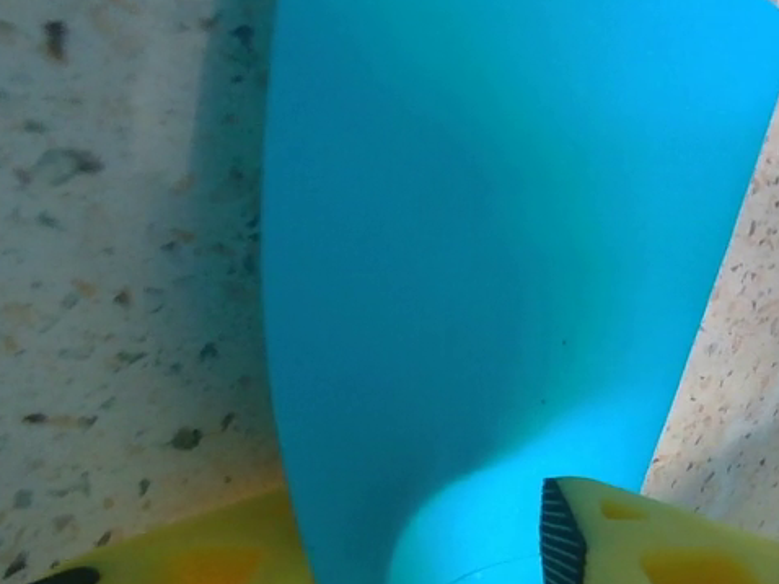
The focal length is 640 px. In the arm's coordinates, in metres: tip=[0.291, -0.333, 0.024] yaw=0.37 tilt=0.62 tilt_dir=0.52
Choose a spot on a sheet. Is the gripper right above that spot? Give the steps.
Sheet: at (492, 207)
Going straight down, the gripper lands at: (418, 468)
Error right in the image ~ 0.015 m
Error up in the image ~ 0.039 m
Image right, in the arm's axes = (cos(yaw), sin(yaw)) = (cos(0.37), sin(0.37)) = (0.932, 0.362)
Image up, in the arm's axes = (-sin(yaw), cos(yaw)) = (-0.362, 0.932)
Move = error right * image right + error up * image up = 0.015 * (0.932, 0.362) + 0.039 * (-0.362, 0.932) = (0.000, 0.042) m
Target = tip + move = (0.291, -0.333) + (0.000, 0.042) = (0.291, -0.291) m
Length of the move = sqrt(0.000**2 + 0.042**2) = 0.042 m
Lined up (within 0.02 m)? 0.042 >= 0.02, so no
